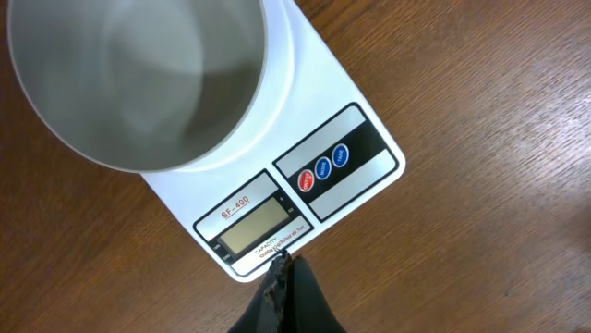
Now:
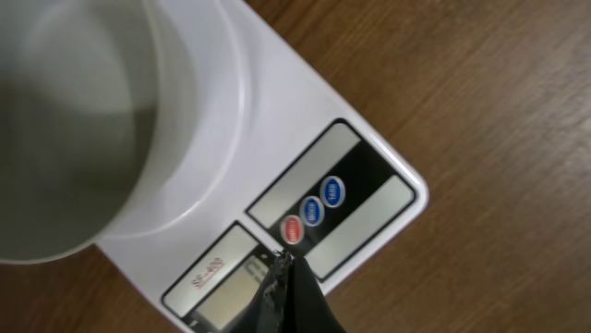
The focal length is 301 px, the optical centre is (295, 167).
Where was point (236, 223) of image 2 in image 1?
[264, 171]
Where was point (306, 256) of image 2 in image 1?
[313, 203]
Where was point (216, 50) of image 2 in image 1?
[274, 37]
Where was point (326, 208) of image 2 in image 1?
[333, 167]
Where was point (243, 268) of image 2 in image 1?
[263, 207]
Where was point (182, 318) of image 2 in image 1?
[208, 242]
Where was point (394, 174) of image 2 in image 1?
[386, 148]
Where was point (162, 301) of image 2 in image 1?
[194, 226]
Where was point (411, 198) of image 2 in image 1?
[394, 167]
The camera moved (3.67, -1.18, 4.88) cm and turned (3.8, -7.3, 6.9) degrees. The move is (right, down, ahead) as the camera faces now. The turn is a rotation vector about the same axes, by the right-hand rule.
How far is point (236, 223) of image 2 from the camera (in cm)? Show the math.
Match in image 1: (264, 171)
Lens distortion: small
Corrected for the turn = (264, 171) rotated by (-3.8, 7.3, -6.9) degrees = (304, 192)
Disparity in x = 304 - 236 = 68 px
Pixels from centre = 304 - 295 = 9 px
Depth = (focal length · move right - pixels from centre · move ahead) / disparity = (301 · 3.67 - 9 · 4.88) / 68 = (1104.67 - 43.92) / 68 = 1060.75 / 68 = 15.6 cm
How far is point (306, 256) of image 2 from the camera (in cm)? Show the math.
Match in image 1: (313, 203)
Lens distortion: small
Corrected for the turn = (313, 203) rotated by (-3.8, 7.3, -6.9) degrees = (358, 219)
Disparity in x = 358 - 306 = 52 px
Pixels from centre = 358 - 295 = 63 px
Depth = (focal length · move right - pixels from centre · move ahead) / disparity = (301 · 3.67 - 63 · 4.88) / 52 = (1104.67 - 307.44) / 52 = 797.23 / 52 = 15.3 cm
